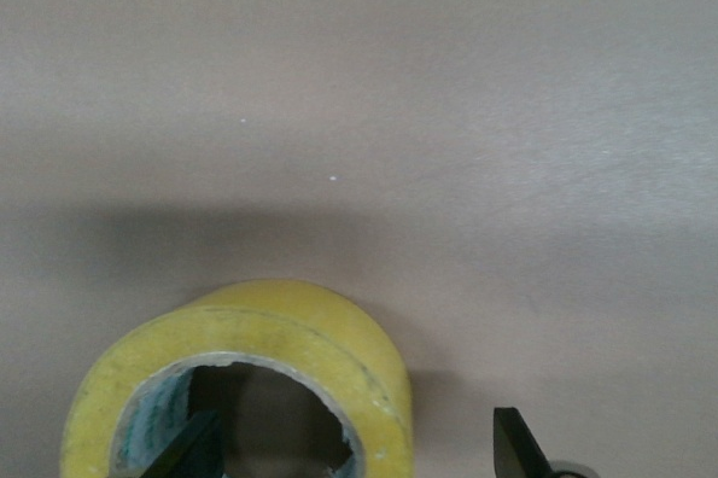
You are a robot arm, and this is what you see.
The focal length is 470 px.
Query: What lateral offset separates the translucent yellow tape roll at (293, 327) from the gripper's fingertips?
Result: 0.017 m left
